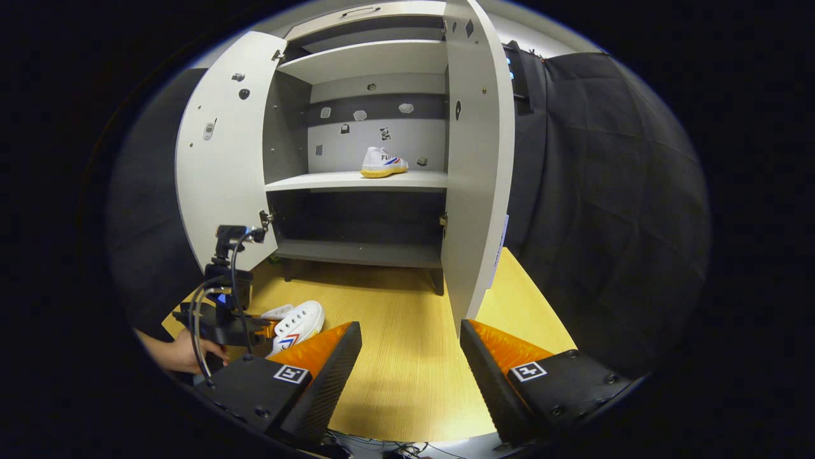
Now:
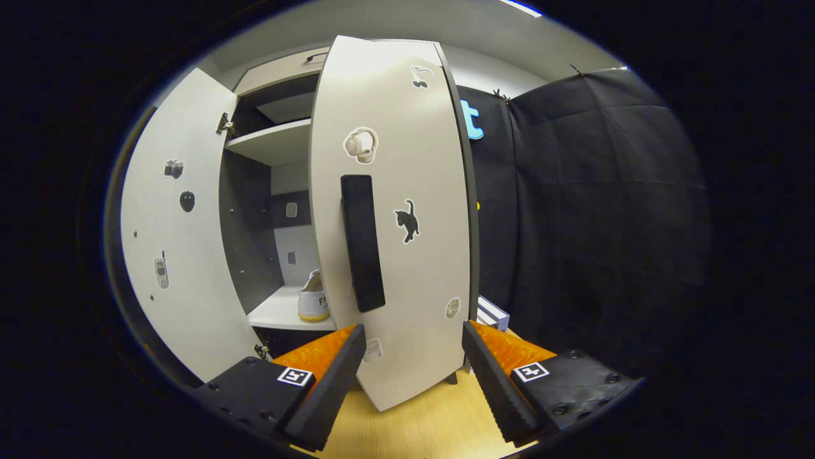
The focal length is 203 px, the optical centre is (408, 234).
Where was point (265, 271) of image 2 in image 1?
[292, 155]
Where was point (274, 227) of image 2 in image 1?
[308, 126]
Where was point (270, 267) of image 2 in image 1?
[299, 155]
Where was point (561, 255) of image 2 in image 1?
[580, 199]
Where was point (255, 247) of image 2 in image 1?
[289, 136]
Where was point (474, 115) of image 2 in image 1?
[508, 59]
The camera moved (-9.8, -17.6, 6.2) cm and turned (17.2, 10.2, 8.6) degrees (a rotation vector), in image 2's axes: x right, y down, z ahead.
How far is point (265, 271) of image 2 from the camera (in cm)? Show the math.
In image 1: (292, 155)
Lens distortion: too large to triangulate
Depth ≈ 46.0 cm
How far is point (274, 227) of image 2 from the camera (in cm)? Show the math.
In image 1: (308, 126)
Lens distortion: too large to triangulate
Depth ≈ 54.2 cm
